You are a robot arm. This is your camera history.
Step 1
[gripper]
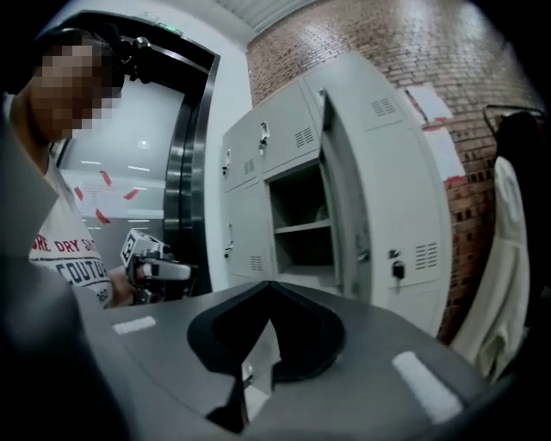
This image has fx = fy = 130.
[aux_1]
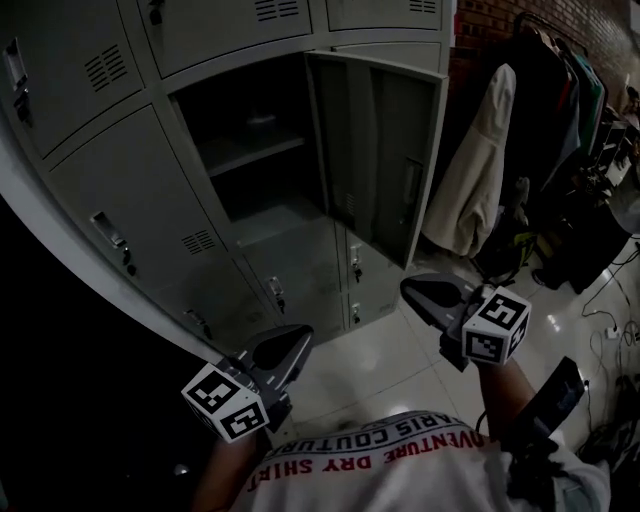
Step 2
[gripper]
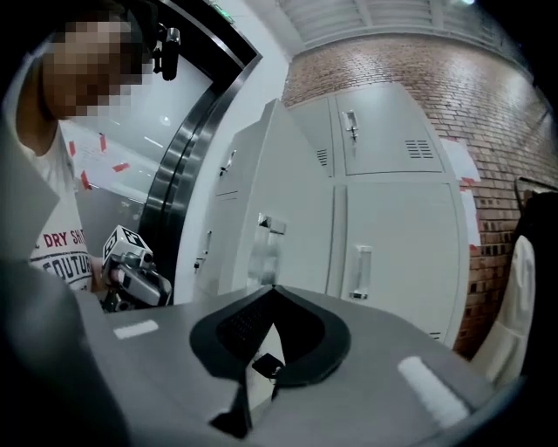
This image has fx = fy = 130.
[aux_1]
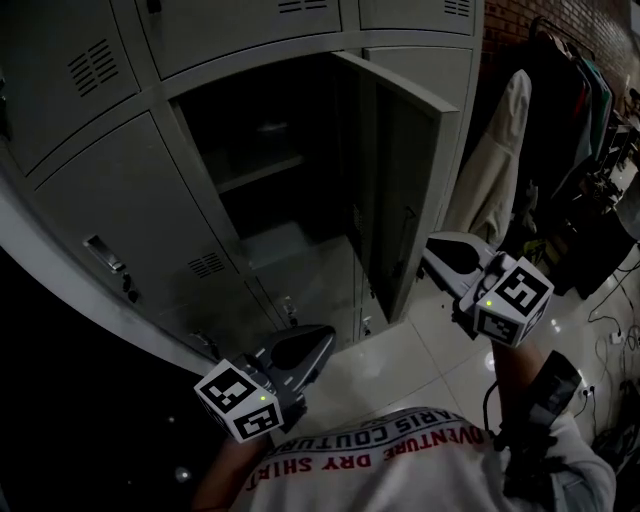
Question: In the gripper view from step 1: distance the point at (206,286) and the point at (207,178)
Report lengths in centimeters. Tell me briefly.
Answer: It comes to 60.4 cm.

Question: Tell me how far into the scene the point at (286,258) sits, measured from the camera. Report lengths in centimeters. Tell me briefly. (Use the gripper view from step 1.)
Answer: Looks like 61.0 cm.

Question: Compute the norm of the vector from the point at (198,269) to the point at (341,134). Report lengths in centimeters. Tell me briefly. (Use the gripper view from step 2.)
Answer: It's about 80.1 cm.

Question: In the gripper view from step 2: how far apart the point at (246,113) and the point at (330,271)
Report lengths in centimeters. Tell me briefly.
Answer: It's about 121.0 cm.

